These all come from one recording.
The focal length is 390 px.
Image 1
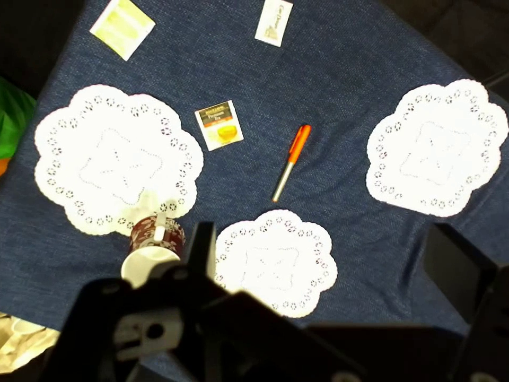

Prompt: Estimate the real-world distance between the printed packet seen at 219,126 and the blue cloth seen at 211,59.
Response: 0.10 m

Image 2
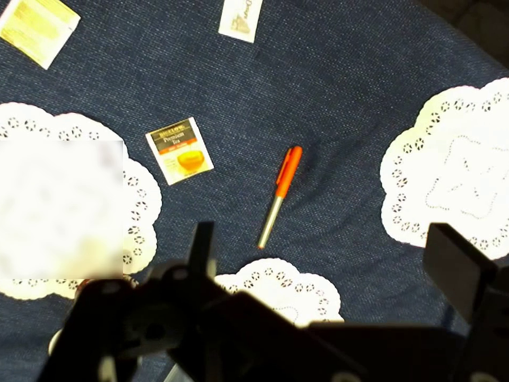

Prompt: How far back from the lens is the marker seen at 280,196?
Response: 0.47 m

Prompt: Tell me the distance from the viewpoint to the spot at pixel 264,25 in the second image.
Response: 0.40 m

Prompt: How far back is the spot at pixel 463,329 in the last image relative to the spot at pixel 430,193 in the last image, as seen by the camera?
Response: 0.09 m

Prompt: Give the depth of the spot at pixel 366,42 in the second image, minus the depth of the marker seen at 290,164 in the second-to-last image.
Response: -0.20 m

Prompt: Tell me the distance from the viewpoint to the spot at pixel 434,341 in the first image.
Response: 0.09 m

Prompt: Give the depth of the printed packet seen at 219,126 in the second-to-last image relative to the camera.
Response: 0.59 m

